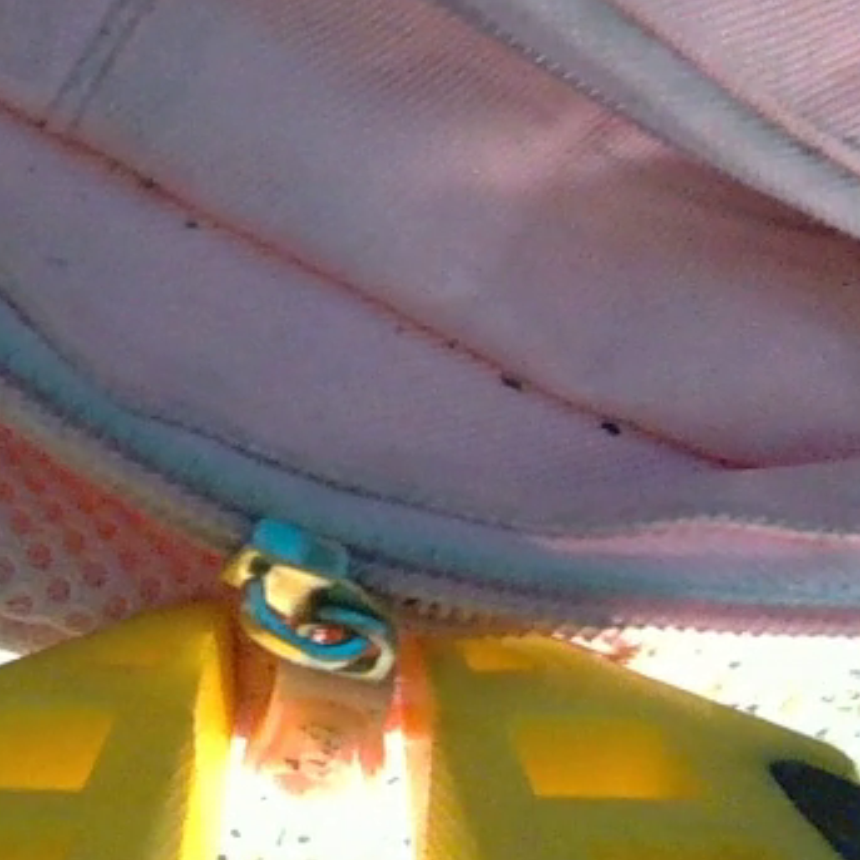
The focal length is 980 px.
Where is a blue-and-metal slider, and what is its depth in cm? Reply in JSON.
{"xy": [309, 610], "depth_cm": 8.1}
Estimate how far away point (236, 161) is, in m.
0.087
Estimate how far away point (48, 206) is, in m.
0.085
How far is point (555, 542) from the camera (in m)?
0.082
